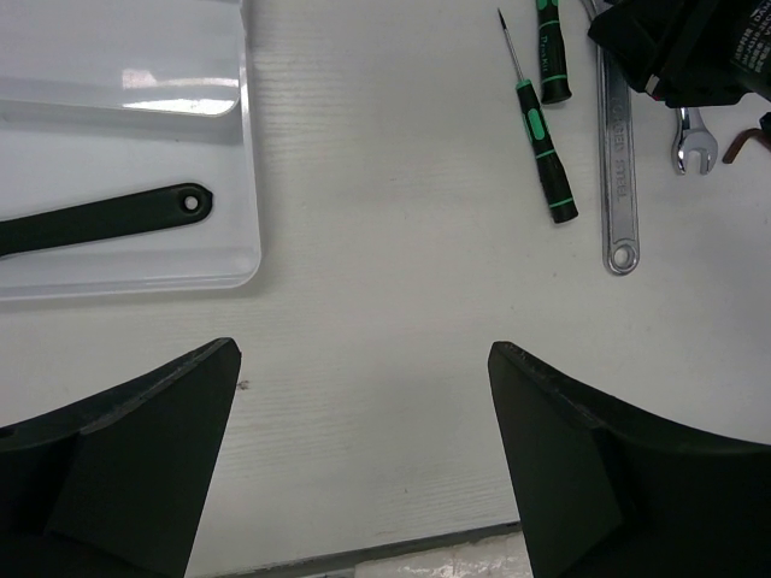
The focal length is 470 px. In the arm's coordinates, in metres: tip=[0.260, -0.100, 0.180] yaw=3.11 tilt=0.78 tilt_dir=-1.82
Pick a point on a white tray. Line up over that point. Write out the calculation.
White tray: at (251, 181)
Going straight down, the gripper lands at: (321, 291)
Error right in the picture ≈ -0.043 m
Error up in the picture ≈ 0.071 m
Picture right, in the arm's axes = (cos(yaw), sin(yaw)) = (cos(3.11), sin(3.11)) = (-1.000, 0.032)
Picture up, in the arm's axes = (-sin(yaw), cos(yaw)) = (-0.032, -1.000)
Move = error right × picture right + error up × picture up = -0.043 × (-1.000, 0.032) + 0.071 × (-0.032, -1.000) = (0.041, -0.072) m
Goal = tip + move = (0.260, -0.100) + (0.041, -0.072) = (0.301, -0.172) m
Distance to move = √(0.041² + (-0.072)²) = 0.083 m
Lined up already (within 0.02 m)? 0.083 ≥ 0.02, so no
